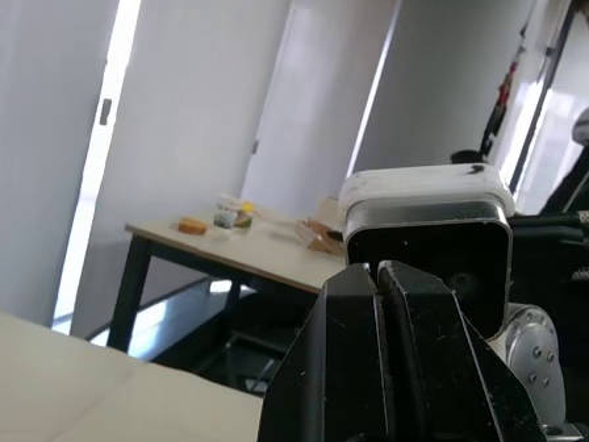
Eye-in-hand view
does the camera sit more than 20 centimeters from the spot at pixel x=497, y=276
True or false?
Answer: false
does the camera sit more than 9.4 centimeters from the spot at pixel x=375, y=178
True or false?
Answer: true
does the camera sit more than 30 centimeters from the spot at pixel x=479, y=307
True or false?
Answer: false
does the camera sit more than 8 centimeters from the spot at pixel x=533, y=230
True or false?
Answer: true
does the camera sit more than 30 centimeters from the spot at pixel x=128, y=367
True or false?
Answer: true
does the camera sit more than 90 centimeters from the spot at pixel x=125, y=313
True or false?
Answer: true
